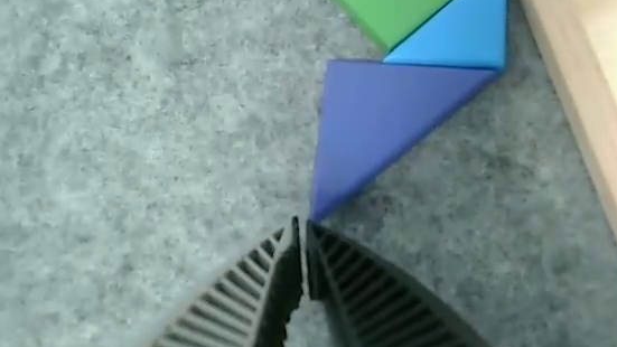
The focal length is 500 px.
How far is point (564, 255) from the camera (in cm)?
13.4
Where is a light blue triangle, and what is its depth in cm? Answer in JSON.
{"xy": [466, 34], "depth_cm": 14.2}
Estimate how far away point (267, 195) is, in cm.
14.8
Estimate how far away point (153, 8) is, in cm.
16.8
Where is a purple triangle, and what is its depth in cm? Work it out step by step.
Pixel: (382, 106)
Edge pixels: (334, 61), (408, 149)
Apparent span = sqrt((408 - 334)**2 + (149 - 61)**2) = 115 px
True span ~ 3.3 cm
Depth = focal length * true span / apparent span = 500 * 3.3 / 115 = 14.3 cm
